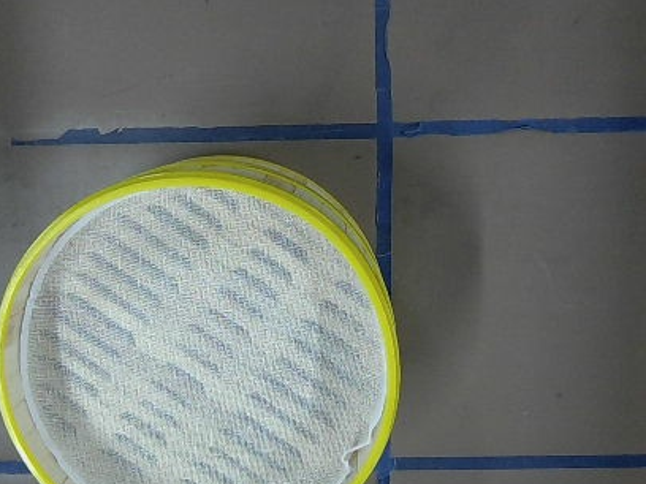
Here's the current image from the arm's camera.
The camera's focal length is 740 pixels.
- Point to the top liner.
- [200, 361]
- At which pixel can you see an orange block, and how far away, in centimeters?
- I can't answer that: there isn't an orange block in the photo.
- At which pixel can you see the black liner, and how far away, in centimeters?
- I can't tell, because I don't see any black liner.
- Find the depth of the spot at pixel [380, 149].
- approximately 48.7 cm
